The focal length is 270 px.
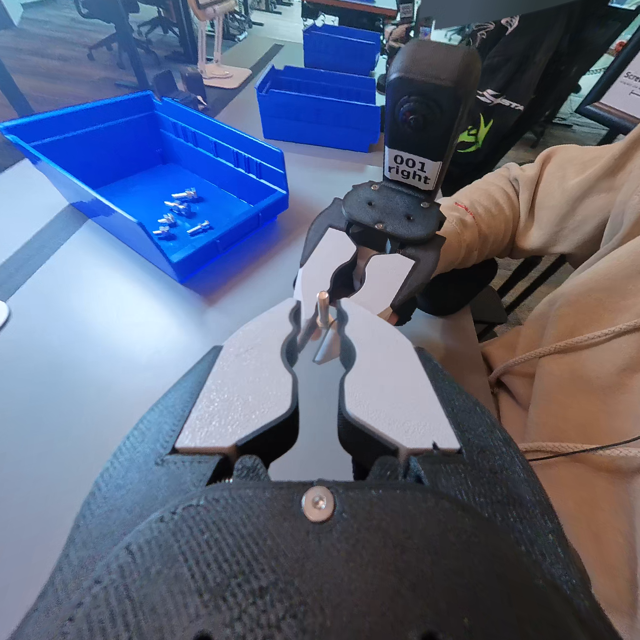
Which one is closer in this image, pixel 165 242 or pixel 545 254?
pixel 545 254

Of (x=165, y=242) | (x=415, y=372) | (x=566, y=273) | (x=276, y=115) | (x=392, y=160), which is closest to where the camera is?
(x=415, y=372)

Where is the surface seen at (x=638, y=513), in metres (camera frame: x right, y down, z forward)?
(0.206, 0.125, 0.174)

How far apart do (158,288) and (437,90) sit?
1.127 feet

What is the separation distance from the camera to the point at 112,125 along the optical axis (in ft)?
1.358

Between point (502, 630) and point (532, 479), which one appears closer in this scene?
point (502, 630)

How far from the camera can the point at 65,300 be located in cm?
31.8

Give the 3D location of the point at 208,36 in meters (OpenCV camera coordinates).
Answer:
(-1.546, -3.935, 3.723)

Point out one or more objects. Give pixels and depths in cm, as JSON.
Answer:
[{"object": "blue bin", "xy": [104, 145], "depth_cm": 41.9}, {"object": "bolt", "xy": [322, 306], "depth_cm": 14.4}]

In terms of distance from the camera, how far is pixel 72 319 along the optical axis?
305mm

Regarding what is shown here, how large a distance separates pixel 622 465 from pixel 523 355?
0.104 metres

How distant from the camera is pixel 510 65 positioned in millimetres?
643

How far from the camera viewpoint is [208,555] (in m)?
0.043

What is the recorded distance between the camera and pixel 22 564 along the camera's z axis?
0.191m

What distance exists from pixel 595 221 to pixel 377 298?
295 mm

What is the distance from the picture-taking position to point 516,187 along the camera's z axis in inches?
13.44

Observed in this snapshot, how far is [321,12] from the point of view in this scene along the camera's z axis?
2.061 m

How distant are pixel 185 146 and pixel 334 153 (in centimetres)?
35.0
